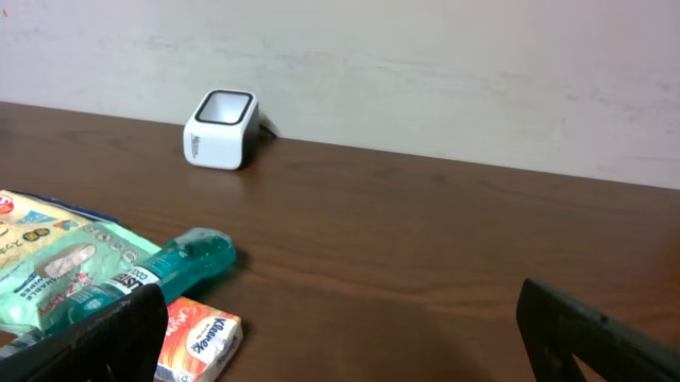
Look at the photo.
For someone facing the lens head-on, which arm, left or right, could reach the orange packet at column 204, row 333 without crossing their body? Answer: right
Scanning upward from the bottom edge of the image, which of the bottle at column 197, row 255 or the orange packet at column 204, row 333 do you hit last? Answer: the bottle
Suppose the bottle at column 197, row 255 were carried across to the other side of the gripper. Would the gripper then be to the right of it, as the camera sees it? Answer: no
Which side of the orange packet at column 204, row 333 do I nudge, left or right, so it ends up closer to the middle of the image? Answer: left
